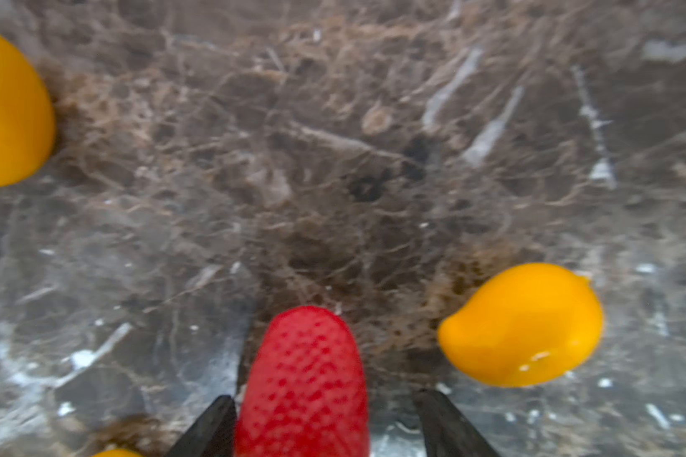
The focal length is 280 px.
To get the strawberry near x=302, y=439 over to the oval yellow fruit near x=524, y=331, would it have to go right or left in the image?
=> right
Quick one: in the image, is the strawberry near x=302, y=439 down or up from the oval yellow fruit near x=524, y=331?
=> down
